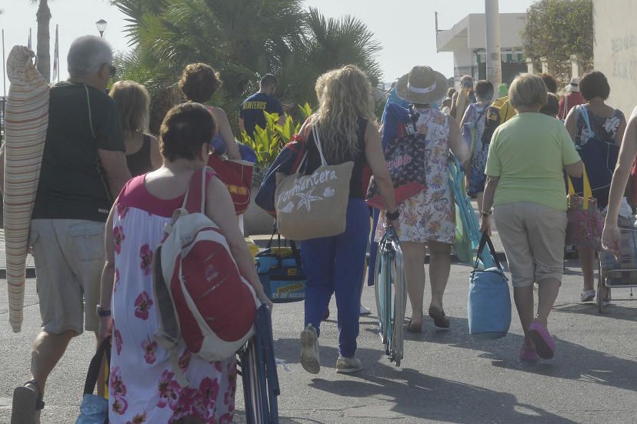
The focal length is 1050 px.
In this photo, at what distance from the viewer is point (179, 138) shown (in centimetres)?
400

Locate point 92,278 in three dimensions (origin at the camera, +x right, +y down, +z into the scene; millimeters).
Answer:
(-1073, 318, 5022)

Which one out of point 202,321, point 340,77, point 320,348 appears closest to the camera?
point 202,321

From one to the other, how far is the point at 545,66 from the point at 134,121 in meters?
29.8

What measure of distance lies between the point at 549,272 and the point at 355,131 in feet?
5.28

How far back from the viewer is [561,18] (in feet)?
105

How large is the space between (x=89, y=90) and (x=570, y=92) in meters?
6.76

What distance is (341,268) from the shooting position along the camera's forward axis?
6312 mm

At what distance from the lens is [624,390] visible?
19.7 ft

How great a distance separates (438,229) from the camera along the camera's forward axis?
7.64m

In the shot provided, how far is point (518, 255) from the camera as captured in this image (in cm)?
674

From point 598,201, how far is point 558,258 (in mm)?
2025

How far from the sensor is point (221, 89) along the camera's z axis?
19.0m

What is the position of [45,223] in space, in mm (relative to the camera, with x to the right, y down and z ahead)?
(-1298, 55, 5036)

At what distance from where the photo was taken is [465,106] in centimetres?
1525

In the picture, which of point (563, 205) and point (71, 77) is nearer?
point (71, 77)

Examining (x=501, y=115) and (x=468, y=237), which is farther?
(x=501, y=115)

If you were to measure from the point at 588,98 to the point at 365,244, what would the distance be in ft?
9.82

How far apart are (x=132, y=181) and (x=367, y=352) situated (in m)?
3.54

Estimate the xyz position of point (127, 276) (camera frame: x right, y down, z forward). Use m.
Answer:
(-0.70, 0.24, 3.87)

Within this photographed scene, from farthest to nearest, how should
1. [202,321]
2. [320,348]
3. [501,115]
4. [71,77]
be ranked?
1. [501,115]
2. [320,348]
3. [71,77]
4. [202,321]

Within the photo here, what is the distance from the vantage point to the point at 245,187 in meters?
6.53

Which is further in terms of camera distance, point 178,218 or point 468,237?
point 468,237
